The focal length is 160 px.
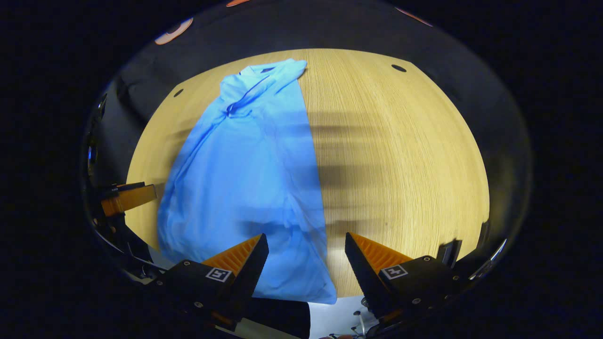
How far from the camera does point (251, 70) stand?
315 millimetres

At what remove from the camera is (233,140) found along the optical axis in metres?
0.228

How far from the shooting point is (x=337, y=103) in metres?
0.238

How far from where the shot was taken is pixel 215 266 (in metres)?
0.074

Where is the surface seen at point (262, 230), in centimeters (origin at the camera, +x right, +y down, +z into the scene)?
(-5.1, 8.2, 17.4)

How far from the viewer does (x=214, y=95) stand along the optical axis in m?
0.301

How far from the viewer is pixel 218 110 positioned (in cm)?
23.3

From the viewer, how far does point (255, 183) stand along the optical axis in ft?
0.644

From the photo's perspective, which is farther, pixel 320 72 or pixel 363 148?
pixel 320 72

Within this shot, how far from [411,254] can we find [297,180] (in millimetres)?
200

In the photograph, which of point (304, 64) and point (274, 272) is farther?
point (304, 64)

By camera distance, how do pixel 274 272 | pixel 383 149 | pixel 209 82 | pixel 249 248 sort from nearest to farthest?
1. pixel 249 248
2. pixel 274 272
3. pixel 383 149
4. pixel 209 82

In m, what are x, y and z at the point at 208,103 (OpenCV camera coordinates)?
(-0.237, -0.201, 0.289)

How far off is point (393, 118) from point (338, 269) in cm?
28.1

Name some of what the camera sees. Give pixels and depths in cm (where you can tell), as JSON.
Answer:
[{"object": "pale floor", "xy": [330, 315]}, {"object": "table", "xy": [400, 160], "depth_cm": 18.6}]

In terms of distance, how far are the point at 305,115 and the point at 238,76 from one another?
280 mm

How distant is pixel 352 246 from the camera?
120mm

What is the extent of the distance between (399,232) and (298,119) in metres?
0.239
